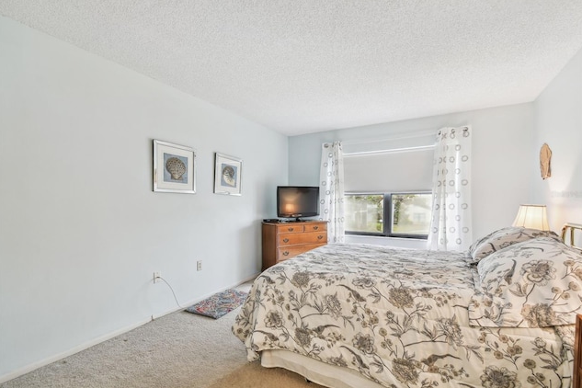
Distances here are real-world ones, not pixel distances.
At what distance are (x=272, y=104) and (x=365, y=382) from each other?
2984 mm

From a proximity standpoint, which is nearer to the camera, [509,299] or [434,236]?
[509,299]

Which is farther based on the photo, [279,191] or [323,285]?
[279,191]

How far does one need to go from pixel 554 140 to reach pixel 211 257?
157 inches

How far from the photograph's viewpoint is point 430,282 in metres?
1.61

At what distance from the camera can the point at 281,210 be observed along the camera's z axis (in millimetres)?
4250

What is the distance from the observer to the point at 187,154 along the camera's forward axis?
3005mm

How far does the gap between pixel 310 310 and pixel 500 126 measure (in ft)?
11.7

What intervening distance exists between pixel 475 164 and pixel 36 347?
4961mm

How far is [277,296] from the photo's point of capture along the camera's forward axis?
1.82m

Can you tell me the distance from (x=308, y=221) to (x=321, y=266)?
2.33m

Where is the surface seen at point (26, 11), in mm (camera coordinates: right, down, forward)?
(-1774, -1222, 1737)

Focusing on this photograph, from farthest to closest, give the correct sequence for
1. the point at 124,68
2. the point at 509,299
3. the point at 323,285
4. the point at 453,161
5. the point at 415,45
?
the point at 453,161, the point at 124,68, the point at 415,45, the point at 323,285, the point at 509,299

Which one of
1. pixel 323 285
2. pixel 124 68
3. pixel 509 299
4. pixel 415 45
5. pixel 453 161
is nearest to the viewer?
pixel 509 299

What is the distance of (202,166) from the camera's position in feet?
10.6

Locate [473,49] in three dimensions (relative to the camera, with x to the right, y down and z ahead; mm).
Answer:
(1486, -1182, 2125)

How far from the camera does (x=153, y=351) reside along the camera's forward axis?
209 cm

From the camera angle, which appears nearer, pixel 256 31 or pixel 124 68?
pixel 256 31

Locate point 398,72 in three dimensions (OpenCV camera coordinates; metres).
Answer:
(1.04, -1.17, 2.51)

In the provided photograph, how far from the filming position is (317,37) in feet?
6.49

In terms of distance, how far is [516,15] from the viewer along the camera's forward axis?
1.74m

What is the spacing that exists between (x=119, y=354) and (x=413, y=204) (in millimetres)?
3984

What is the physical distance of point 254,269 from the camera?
4116 millimetres
